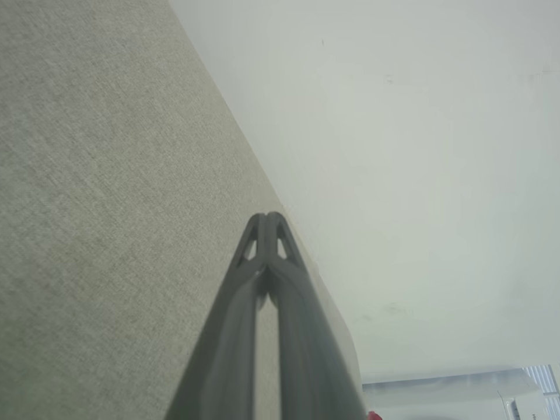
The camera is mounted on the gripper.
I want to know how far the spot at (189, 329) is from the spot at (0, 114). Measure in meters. I'd say 0.166 m.
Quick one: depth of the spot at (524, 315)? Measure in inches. Close to 33.9 in.
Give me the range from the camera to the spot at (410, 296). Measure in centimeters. Roughly 88.6 cm from the viewpoint.
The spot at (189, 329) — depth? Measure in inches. The depth is 8.1 in.
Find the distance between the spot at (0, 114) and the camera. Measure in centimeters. Estimated at 13.2 cm.
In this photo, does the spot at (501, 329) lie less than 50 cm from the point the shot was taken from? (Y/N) N.
